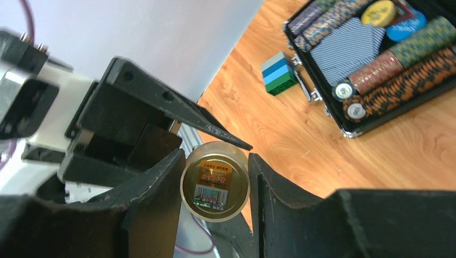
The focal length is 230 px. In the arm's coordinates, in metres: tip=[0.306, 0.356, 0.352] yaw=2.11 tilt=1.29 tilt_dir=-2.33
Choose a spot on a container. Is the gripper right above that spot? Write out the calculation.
Container: pixel (214, 180)
Spot straight below the gripper: (216, 155)
Offset right in the picture ≈ 0.010 m
Offset up in the picture ≈ -0.016 m
Picture right, in the arm's axes = (cos(yaw), sin(yaw)) = (cos(2.11), sin(2.11)) = (-0.513, 0.858)
Picture up, in the arm's axes = (-sin(yaw), cos(yaw)) = (-0.858, -0.513)
Move = offset right · picture right + offset up · picture up = 0.010 · (-0.513, 0.858) + (-0.016) · (-0.858, -0.513) = (0.009, 0.017) m
Goal = tip + move = (0.306, 0.356) + (0.009, 0.017) = (0.315, 0.373) m
Length of the move = √(0.009² + 0.017²) = 0.019 m
Lined up (within 0.02 m)? 0.019 < 0.02, so yes
